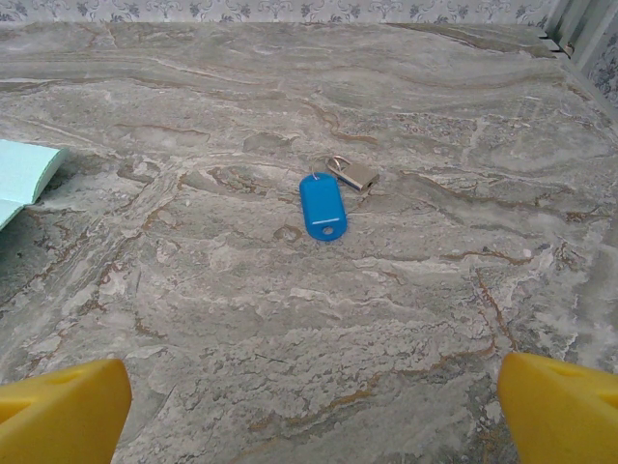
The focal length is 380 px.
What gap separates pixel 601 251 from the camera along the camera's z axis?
0.20 m

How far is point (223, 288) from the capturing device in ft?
0.58

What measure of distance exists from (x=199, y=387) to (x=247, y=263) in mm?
61

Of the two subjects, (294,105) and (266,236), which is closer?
(266,236)

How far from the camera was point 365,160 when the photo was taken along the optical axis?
237mm

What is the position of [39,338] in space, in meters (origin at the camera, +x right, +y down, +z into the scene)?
(-0.117, 0.046, 0.161)

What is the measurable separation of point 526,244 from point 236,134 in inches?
7.36

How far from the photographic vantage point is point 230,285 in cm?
17.9

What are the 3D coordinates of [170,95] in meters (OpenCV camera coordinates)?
(-0.105, -0.103, 0.282)

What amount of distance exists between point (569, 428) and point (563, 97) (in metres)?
0.30

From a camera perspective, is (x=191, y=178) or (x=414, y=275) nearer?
(x=414, y=275)

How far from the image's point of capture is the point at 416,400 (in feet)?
0.48

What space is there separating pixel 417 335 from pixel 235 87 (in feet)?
0.74

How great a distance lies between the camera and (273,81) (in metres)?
0.30

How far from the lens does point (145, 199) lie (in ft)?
0.70

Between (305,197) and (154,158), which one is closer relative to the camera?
(305,197)

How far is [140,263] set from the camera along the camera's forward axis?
0.613 feet
